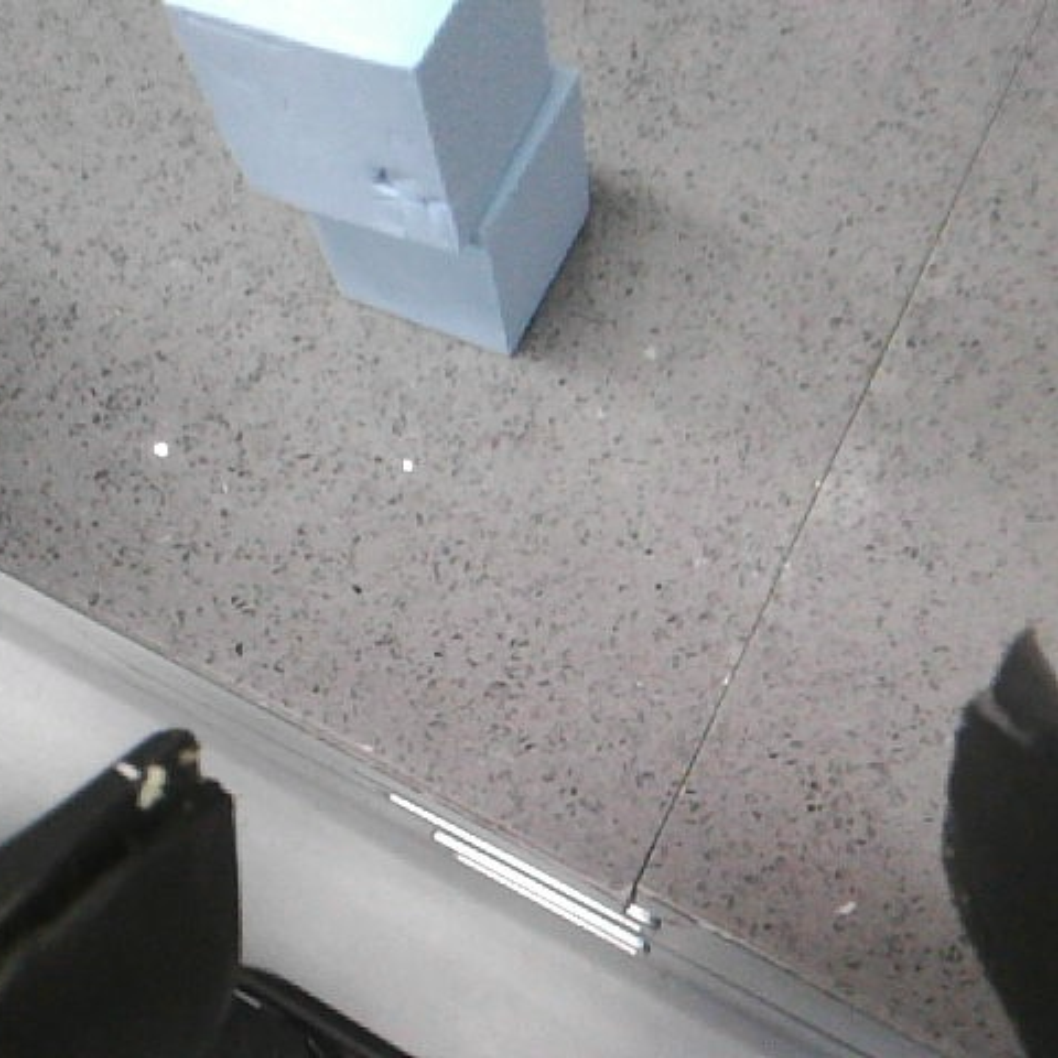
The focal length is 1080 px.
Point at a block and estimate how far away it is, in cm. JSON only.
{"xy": [378, 115], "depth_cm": 23.3}
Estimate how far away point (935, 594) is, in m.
0.290
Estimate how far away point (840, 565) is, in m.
0.295
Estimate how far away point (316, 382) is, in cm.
32.7
